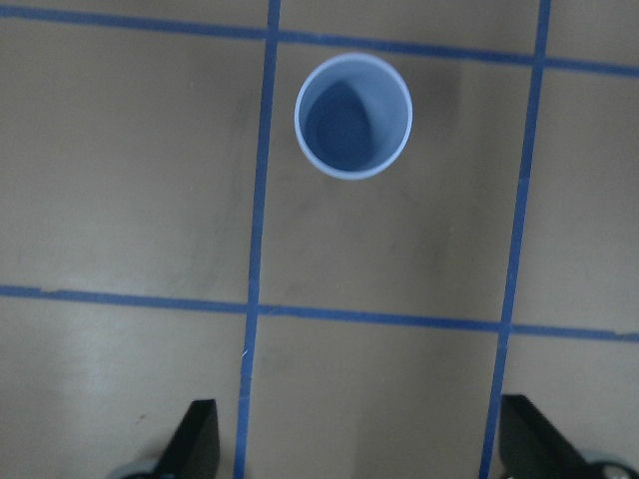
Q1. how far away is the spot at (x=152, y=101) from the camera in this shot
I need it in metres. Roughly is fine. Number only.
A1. 0.40

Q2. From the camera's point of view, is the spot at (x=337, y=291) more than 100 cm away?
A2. no

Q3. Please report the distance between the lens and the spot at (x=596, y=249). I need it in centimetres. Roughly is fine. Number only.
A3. 43

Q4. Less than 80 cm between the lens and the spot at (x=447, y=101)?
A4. yes

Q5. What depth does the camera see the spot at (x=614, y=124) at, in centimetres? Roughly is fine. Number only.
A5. 41

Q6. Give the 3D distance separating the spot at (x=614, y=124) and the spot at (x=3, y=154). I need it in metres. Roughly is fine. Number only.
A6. 0.54

